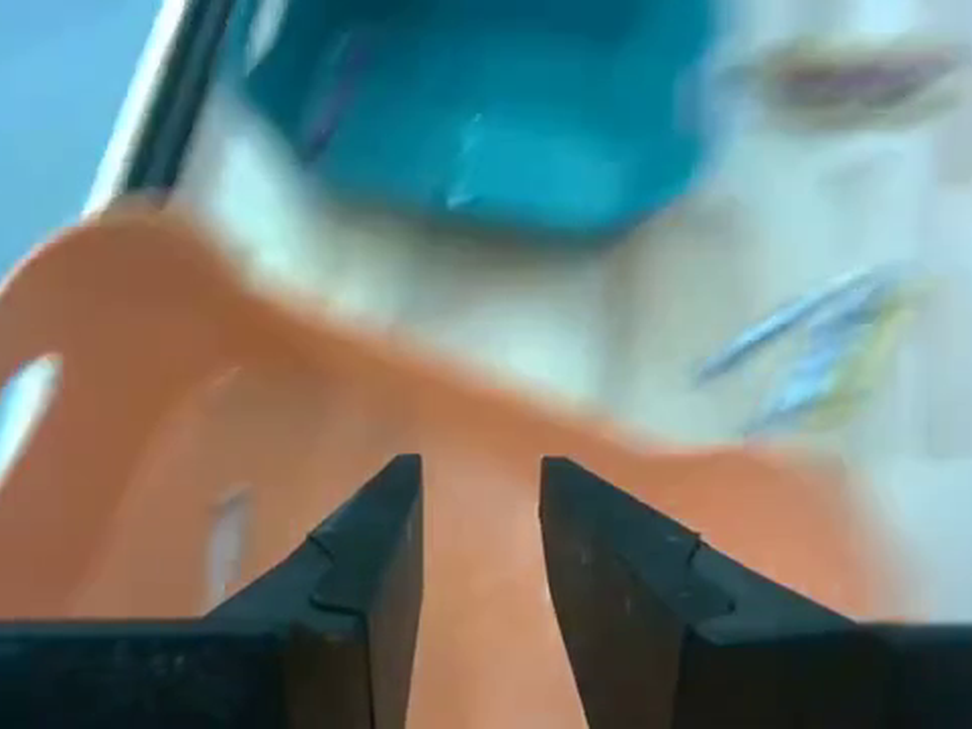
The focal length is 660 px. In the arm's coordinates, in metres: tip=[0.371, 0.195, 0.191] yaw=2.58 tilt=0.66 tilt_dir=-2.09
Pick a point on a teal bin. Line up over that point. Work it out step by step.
Teal bin: at (484, 112)
Where the gripper would land: (462, 545)
Error right in the picture ≈ 0.015 m
Error up in the picture ≈ 0.228 m
Picture right, in the arm's axes = (cos(yaw), sin(yaw)) = (cos(2.58), sin(2.58)) = (-0.846, 0.533)
Picture up, in the arm's axes = (-sin(yaw), cos(yaw)) = (-0.533, -0.846)
Move = error right × picture right + error up × picture up = 0.015 × (-0.846, 0.533) + 0.228 × (-0.533, -0.846) = (-0.134, -0.185) m
Target = tip + move = (0.371, 0.195) + (-0.134, -0.185) = (0.237, 0.010) m
Length of the move = √((-0.134)² + (-0.185)²) = 0.228 m
Lined up to begin with (within 0.02 m)? 0.228 ≥ 0.02, so no
